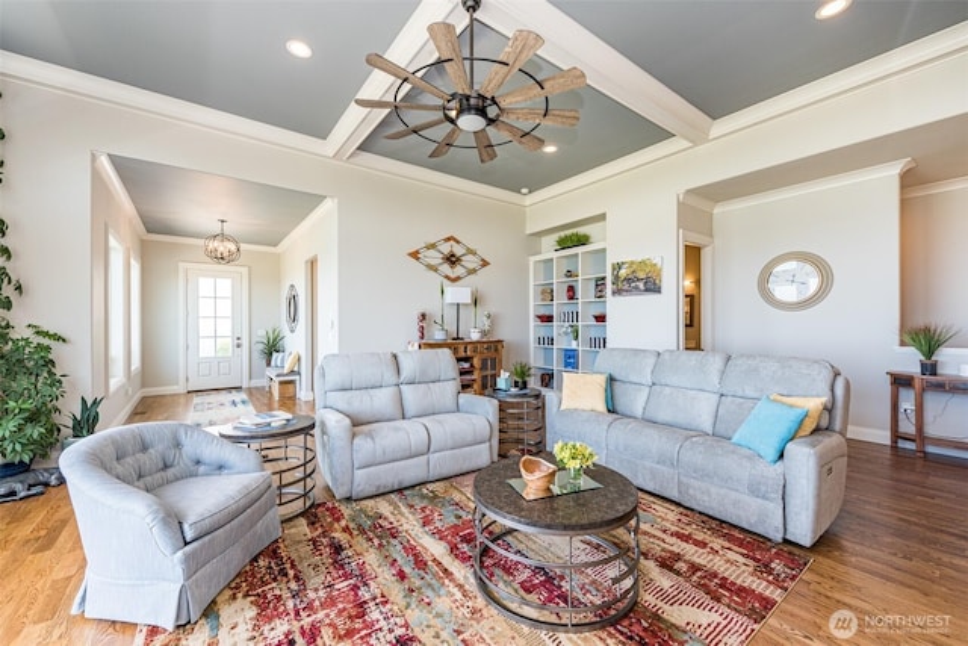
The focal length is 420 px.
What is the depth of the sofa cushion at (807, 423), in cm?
256.4
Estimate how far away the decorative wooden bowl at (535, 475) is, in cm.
197.3
